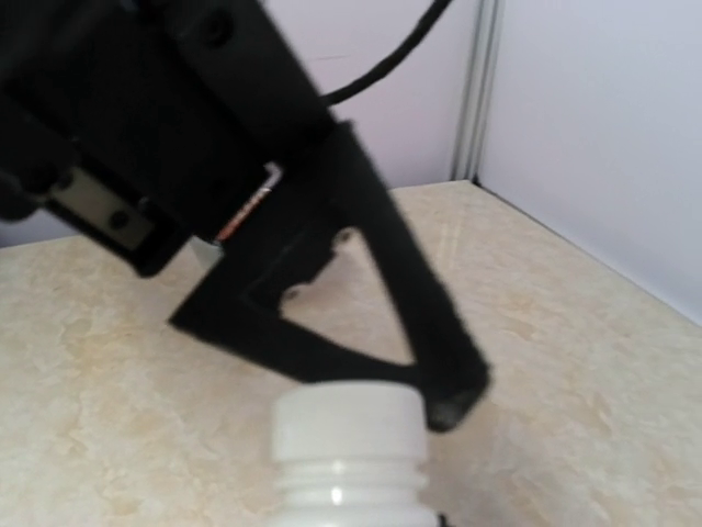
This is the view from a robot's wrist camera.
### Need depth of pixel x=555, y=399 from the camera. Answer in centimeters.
About 43.0 cm

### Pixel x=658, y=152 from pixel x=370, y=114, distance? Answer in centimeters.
About 38.6 cm

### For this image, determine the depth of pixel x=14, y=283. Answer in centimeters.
About 51.2 cm

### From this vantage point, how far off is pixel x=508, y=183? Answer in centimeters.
About 83.3 cm

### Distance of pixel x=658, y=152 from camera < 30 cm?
No

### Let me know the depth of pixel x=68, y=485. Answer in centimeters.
About 32.2 cm

